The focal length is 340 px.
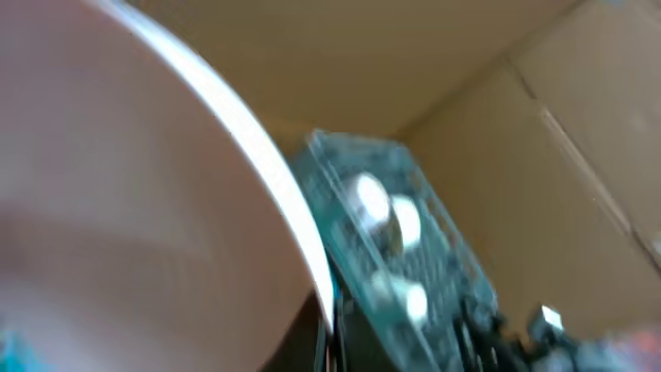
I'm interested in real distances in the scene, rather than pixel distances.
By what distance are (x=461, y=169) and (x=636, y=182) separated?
1.373ft

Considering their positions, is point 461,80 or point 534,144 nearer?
point 534,144

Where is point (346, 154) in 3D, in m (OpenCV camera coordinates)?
(0.034, -0.073, 0.760)

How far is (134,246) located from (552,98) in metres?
1.07

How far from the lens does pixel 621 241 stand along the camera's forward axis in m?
0.81

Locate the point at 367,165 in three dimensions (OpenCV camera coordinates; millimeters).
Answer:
(91, -54, 856)

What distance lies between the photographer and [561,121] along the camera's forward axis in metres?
0.89

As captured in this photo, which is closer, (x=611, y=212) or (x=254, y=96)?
(x=254, y=96)

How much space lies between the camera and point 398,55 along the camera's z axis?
31.15 inches

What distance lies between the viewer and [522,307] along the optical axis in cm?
94.1

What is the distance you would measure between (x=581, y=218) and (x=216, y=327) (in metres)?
1.01

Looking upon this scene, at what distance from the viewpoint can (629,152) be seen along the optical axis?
2.646 feet

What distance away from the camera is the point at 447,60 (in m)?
0.91

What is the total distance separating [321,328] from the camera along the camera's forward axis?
7.0 cm

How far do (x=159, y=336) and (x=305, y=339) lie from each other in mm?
88

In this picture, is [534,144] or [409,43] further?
[534,144]

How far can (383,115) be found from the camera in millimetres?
1020
